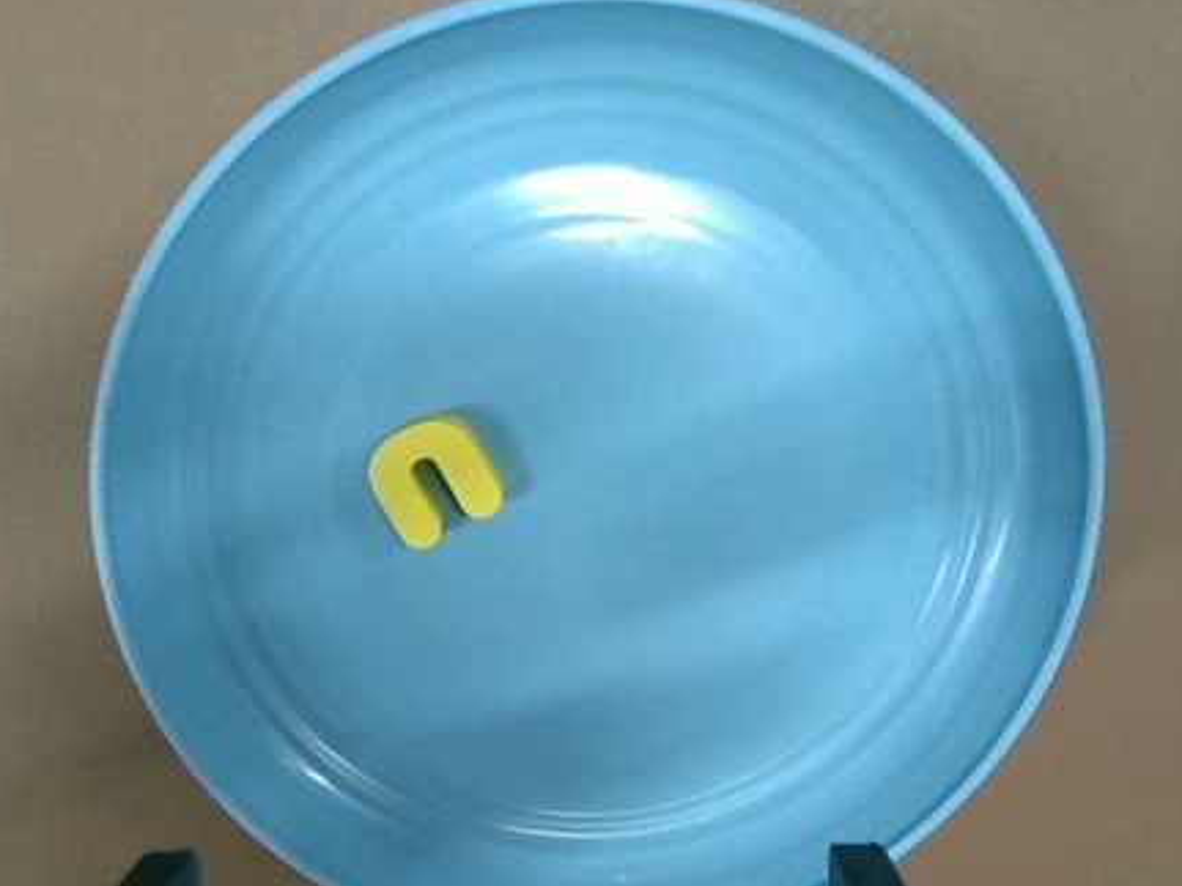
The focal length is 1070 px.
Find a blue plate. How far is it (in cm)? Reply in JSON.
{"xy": [741, 316], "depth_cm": 21.9}
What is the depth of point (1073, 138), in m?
0.217
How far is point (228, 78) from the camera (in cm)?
20.6
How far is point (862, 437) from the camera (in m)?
0.226
